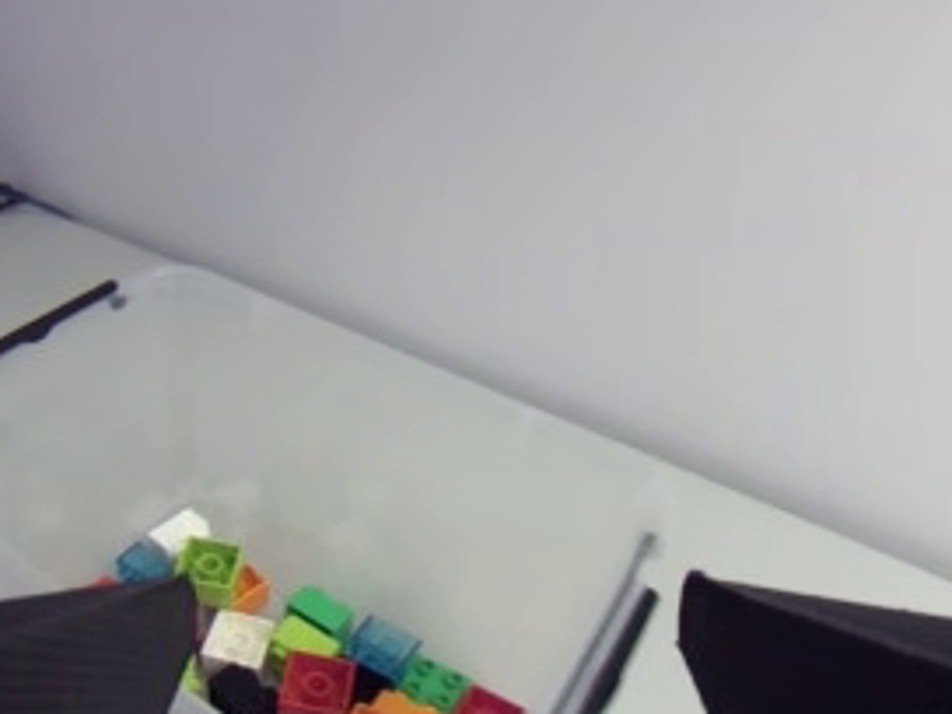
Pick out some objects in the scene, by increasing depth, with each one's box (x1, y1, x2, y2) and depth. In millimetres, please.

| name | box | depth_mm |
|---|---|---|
| white toy block | [200, 609, 273, 676] | 389 |
| blue toy block | [346, 616, 420, 682] | 389 |
| green toy block | [175, 539, 242, 609] | 403 |

